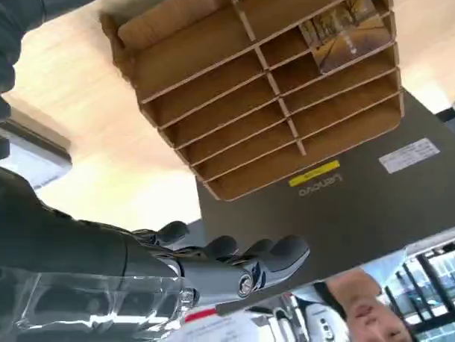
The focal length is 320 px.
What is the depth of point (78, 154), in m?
0.411
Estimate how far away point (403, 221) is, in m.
0.368
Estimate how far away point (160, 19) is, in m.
0.268
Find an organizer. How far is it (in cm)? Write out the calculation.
Location: (267, 84)
Opposite edges: (155, 127), (394, 21)
Size in pixels = √((394 - 155)² + (127 - 21)²) = 261 px
Real size ≈ 20.4 cm
Distance from the camera = focal length × real size / size in pixels = 320 × 20.4 / 261 = 25.0 cm
